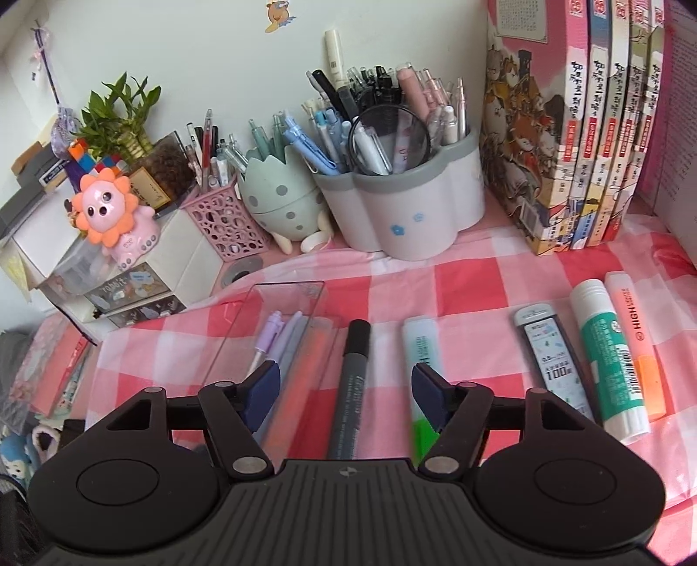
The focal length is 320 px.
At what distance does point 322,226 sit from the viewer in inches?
13.34

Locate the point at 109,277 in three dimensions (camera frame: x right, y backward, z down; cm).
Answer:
(-26.6, -29.3, -1.9)

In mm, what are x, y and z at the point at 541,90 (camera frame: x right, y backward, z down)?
(138, -168, -146)

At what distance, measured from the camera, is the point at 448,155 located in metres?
0.23

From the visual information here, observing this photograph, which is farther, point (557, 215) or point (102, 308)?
point (102, 308)

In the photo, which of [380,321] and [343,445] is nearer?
[343,445]

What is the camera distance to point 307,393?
0.22 m

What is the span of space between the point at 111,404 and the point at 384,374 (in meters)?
0.31

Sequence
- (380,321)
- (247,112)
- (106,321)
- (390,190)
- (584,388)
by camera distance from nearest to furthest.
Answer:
(584,388), (390,190), (380,321), (247,112), (106,321)

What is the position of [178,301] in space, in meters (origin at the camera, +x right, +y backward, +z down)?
(-0.180, -0.315, 0.007)

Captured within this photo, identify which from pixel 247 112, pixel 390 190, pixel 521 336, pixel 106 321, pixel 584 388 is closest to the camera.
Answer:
pixel 584 388

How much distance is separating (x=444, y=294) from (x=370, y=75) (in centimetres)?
19.9

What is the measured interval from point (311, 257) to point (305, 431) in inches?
6.68

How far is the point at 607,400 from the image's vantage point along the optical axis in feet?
0.44

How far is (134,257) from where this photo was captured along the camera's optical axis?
0.911 ft

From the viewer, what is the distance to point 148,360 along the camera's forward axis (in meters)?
0.29

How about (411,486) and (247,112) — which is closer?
(411,486)

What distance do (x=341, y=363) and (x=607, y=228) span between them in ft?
0.83

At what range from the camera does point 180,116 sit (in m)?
0.31

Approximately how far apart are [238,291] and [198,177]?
0.472 ft

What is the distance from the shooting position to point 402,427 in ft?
0.63

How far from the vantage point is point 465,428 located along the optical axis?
0.07 m

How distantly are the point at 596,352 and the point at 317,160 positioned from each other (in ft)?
0.81
